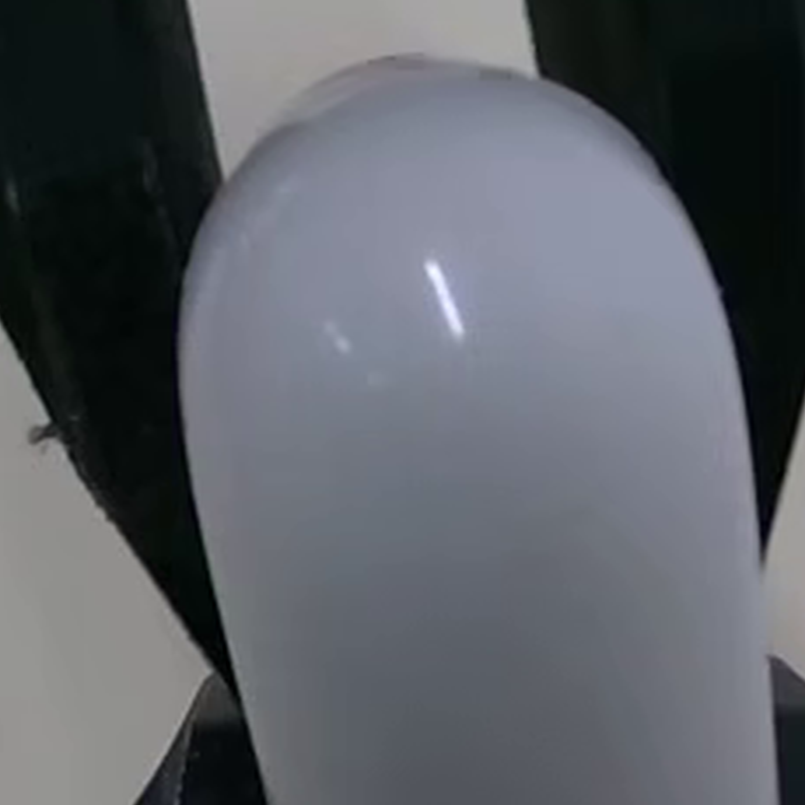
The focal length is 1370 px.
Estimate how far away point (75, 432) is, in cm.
6.9
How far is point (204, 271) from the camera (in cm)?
6.0
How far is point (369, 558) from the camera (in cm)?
5.6
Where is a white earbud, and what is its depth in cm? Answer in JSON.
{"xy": [463, 386], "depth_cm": 5.5}
